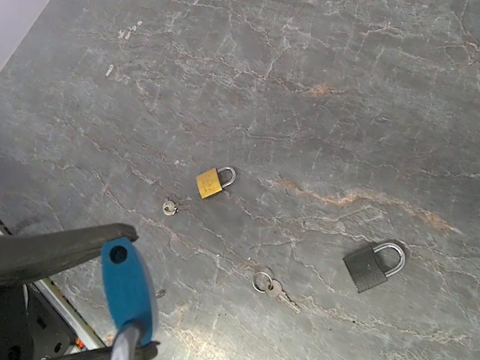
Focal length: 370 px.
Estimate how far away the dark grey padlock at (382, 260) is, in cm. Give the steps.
Actual span ≈ 5.3 cm
Endpoints: (350, 275), (404, 251)
Span in the image = √((404 - 350)² + (275 - 251)²) = 59 px
Distance = focal length × actual span / span in the image = 370 × 5.3 / 59 = 33.2 cm
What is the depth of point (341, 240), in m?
0.35
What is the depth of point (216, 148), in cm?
40.5
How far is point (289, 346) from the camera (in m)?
0.34
